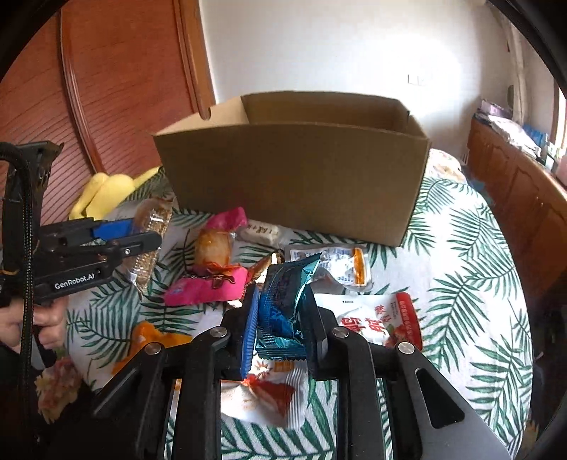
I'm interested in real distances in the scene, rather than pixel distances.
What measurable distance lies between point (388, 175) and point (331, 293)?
113 millimetres

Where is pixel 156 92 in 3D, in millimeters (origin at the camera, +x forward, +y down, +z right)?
(776, -694, -588)

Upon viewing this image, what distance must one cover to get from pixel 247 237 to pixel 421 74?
200.9 centimetres

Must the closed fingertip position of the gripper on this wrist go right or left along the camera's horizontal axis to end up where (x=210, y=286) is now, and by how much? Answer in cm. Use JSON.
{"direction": "left", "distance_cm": 5.5}

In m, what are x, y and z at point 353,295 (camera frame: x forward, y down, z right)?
(0.173, 0.052, 0.065)

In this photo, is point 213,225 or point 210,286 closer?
point 210,286

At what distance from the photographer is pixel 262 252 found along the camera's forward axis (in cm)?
22.9

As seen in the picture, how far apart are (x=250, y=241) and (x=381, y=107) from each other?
1.002 ft

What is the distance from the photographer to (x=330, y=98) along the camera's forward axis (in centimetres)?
31.7

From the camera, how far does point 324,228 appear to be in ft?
0.756

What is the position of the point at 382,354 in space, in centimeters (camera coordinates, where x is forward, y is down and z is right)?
(6.4, 4.4, 3.8)

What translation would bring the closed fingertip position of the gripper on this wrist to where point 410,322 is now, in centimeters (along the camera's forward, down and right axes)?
(0.5, 3.0, 10.1)

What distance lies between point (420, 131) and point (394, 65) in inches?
72.98

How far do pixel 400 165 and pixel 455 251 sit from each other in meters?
0.139

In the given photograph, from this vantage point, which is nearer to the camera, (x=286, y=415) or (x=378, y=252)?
(x=286, y=415)

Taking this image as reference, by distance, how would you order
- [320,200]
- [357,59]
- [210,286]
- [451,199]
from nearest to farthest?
[210,286], [320,200], [451,199], [357,59]

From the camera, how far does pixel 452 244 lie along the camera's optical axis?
0.654ft

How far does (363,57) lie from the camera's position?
124.3 cm

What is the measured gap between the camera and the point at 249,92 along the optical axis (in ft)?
5.877

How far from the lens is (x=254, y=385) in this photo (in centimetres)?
12.1

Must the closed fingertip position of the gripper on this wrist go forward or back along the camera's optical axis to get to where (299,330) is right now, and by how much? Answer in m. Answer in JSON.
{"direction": "back", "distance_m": 0.036}

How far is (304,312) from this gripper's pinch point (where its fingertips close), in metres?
0.039

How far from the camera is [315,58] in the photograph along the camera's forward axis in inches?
54.45

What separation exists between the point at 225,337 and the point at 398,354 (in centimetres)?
6.3

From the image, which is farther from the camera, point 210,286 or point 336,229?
point 336,229

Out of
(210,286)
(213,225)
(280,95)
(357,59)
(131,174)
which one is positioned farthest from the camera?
(357,59)

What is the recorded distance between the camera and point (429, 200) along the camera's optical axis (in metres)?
0.262
